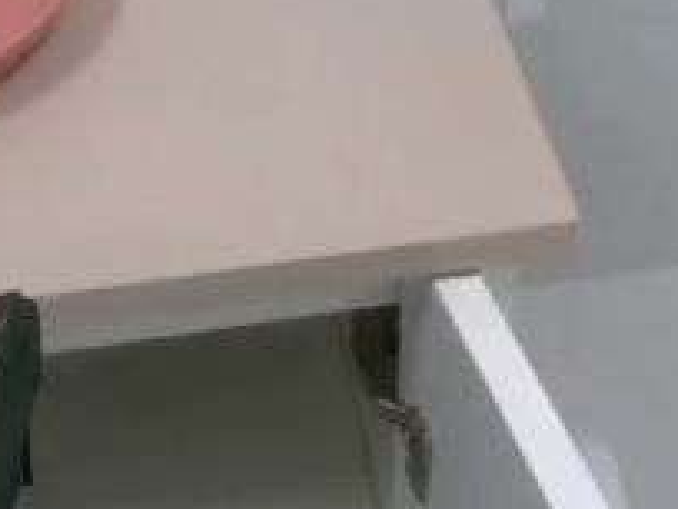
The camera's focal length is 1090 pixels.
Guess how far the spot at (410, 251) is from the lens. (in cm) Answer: 37.5 centimeters.
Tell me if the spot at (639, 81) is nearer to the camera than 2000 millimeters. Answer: Yes.
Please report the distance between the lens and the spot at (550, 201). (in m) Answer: 0.387 meters.
